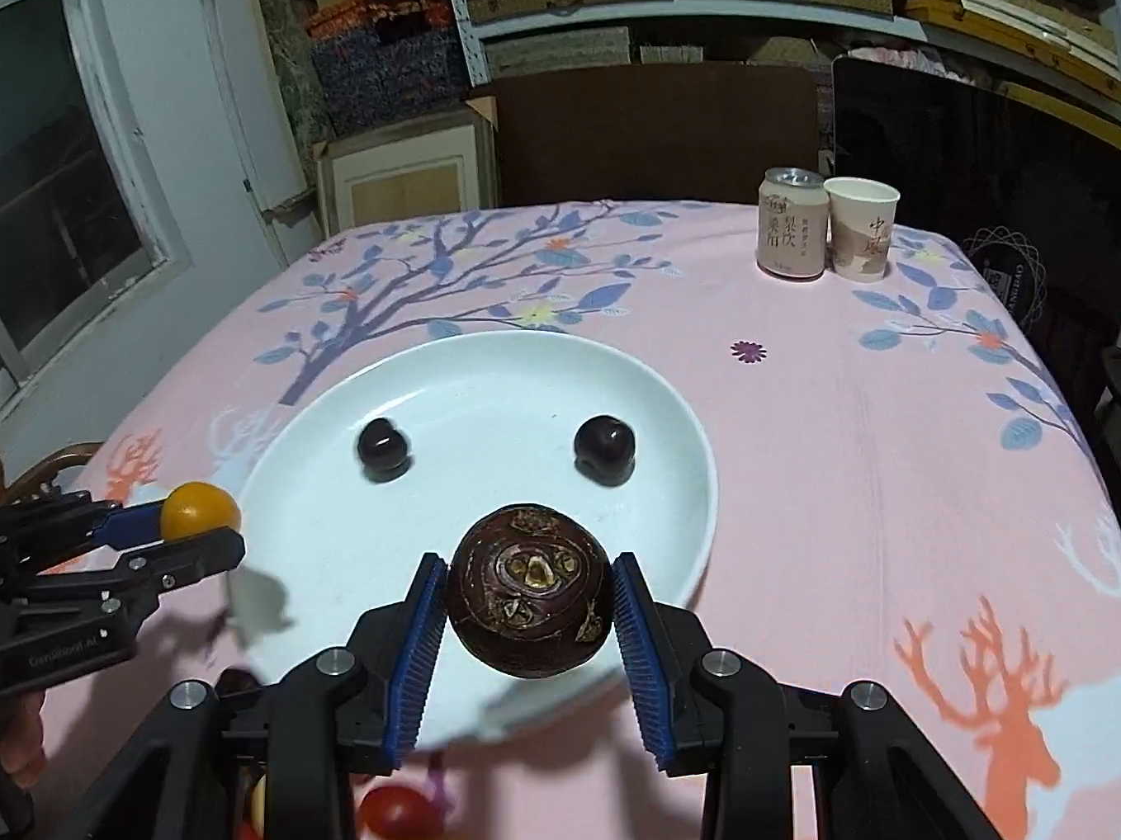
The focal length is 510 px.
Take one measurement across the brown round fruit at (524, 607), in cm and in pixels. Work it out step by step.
Physical size ≈ 4.0 cm
Opposite edges: (495, 669), (567, 516)
Apparent size = √((567 - 495)² + (669 - 516)²) = 169 px
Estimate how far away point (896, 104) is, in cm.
69.9
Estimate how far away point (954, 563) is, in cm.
18.3
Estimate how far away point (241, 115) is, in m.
1.13
